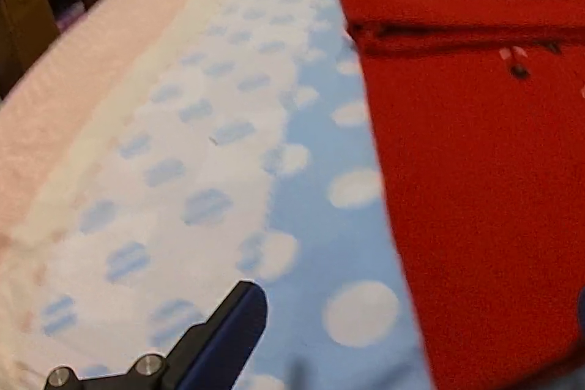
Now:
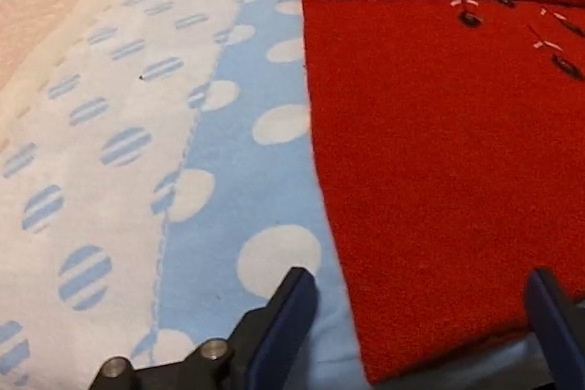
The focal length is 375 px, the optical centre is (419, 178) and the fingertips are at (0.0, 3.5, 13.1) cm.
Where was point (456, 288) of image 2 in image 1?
[516, 332]
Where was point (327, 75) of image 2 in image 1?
[392, 137]
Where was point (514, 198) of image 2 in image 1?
[567, 247]
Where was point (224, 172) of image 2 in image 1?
[305, 235]
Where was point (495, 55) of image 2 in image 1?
[545, 105]
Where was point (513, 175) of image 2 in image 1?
[566, 226]
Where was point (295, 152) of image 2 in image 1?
[370, 215]
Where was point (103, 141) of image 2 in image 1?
[184, 203]
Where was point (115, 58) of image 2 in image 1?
[184, 120]
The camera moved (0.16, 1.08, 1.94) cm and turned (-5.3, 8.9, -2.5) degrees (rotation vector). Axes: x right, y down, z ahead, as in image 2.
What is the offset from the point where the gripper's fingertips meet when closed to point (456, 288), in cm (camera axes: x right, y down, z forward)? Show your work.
In image 1: (516, 332)
Lens distortion: too large to triangulate
Depth ≈ 11.4 cm
Right of the camera = (x − centre x) × depth ÷ focal length = (456 − 419) × 11.4 ÷ 375 = 1.1 cm
Down from the camera = (y − centre y) × depth ÷ focal length = (288 − 178) × 11.4 ÷ 375 = 3.3 cm
Offset = (right, down, depth) − fingertips = (1.1, 3.3, 11.4) − (0.0, 3.5, 13.1) = (1.1, -0.2, -1.7) cm
Would closing now pinch that exact spot? yes
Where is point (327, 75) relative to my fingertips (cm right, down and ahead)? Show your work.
In image 1: (392, 137)
Lens distortion: too large to triangulate
Depth ≈ 19.1 cm
Right of the camera ≈ -4.9 cm
Down from the camera ≈ -5.5 cm
Offset = (right, down, depth) − fingertips = (-4.9, -5.5, 19.1) − (0.0, 3.5, 13.1) = (-4.9, -9.0, 6.0) cm
Would closing now pinch that exact spot? no
